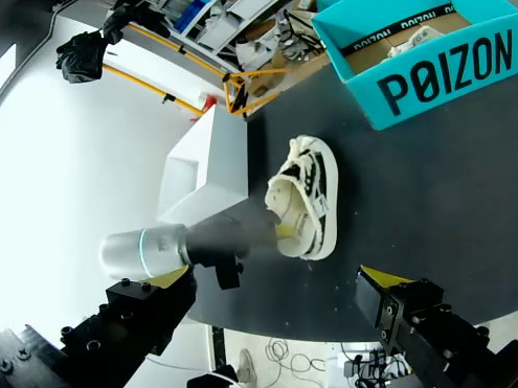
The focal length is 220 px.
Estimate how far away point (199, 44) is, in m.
1.84
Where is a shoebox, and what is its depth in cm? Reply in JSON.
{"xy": [443, 62], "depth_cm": 22.4}
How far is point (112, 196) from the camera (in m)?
1.35
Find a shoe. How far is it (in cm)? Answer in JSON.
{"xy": [312, 198], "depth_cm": 38.0}
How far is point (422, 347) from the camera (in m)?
0.04
